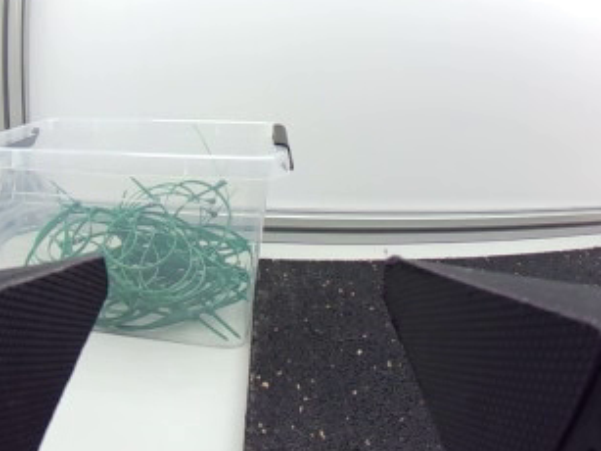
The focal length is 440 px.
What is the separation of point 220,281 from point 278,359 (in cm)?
8.1

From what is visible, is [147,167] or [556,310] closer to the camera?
[556,310]

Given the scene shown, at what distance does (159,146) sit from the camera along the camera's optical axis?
0.466 m

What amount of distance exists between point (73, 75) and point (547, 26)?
739 mm

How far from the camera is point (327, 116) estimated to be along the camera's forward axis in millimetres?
607

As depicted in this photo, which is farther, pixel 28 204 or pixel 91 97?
pixel 91 97

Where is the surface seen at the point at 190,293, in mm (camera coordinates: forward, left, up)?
(357, 89, -57)

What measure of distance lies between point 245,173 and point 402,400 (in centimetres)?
20.5

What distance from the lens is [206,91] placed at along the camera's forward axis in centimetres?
58.0

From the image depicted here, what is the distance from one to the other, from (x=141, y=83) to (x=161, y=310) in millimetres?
354

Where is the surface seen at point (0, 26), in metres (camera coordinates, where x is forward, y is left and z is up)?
(0.473, 0.419, 0.267)

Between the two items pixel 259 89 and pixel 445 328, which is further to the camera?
pixel 259 89

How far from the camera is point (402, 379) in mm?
334

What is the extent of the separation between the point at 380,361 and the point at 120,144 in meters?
0.355

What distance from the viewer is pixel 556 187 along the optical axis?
2.234 ft

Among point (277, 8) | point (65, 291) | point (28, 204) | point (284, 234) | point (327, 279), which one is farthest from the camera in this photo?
point (284, 234)

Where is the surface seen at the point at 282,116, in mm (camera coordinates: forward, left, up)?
(602, 23, 150)

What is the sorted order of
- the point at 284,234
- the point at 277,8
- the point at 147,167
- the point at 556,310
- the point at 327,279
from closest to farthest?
the point at 556,310 → the point at 147,167 → the point at 327,279 → the point at 277,8 → the point at 284,234

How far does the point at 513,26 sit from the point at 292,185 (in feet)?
1.385

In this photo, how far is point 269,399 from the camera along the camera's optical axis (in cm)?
30.8

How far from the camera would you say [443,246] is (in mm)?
622

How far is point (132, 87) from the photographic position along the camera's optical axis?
1.864 ft

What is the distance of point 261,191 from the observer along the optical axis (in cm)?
31.7
